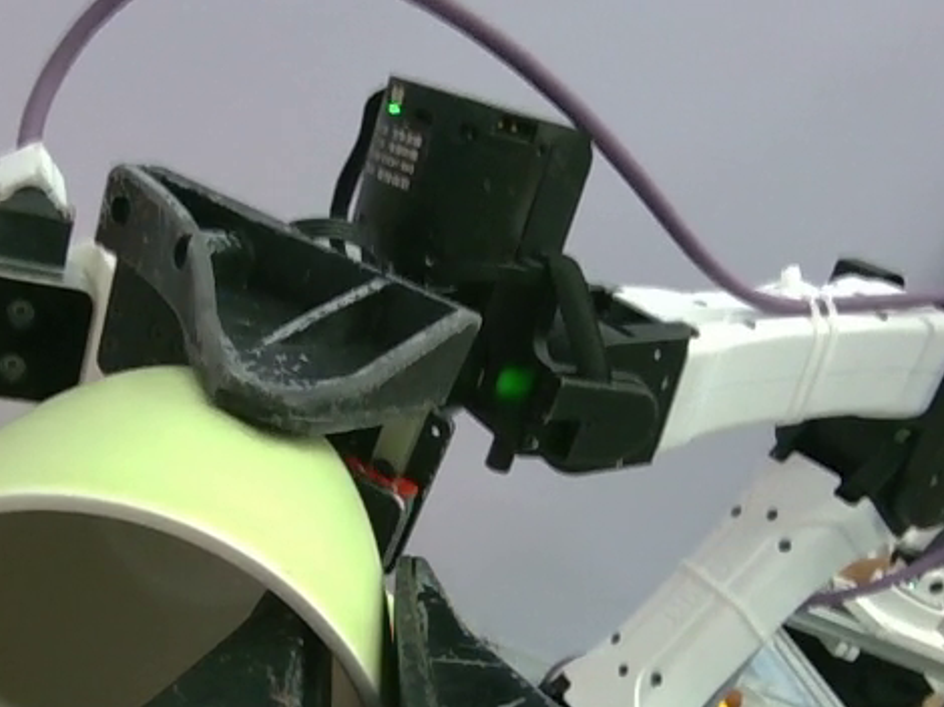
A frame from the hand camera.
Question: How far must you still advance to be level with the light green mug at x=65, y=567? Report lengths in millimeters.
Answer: Approx. 8 mm

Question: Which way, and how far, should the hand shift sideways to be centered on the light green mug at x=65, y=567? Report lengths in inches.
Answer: Left: 2.2 in

